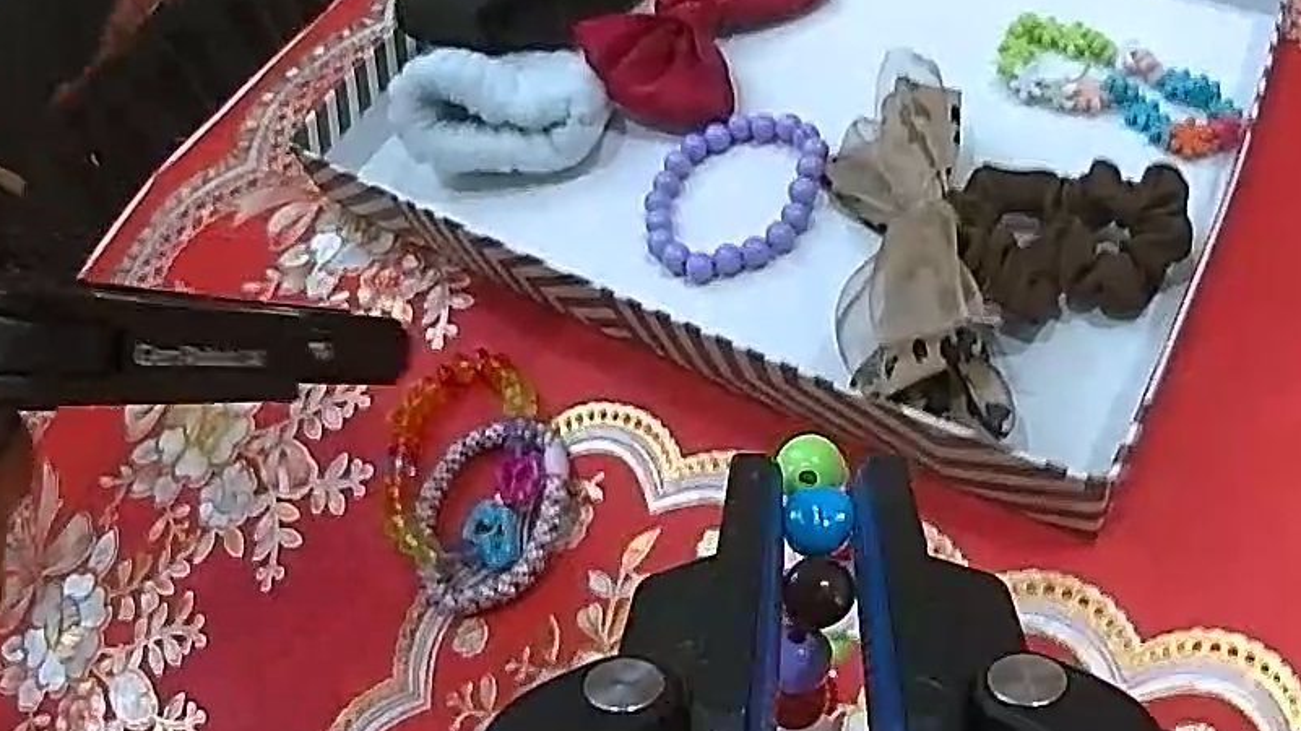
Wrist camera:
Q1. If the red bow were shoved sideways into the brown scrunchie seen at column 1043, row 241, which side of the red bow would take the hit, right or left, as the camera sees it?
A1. right

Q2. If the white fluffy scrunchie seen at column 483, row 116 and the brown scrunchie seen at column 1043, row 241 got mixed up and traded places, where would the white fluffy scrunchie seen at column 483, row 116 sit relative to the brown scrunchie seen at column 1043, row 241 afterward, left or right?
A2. right

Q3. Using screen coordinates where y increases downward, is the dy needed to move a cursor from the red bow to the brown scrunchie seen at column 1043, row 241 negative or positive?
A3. positive

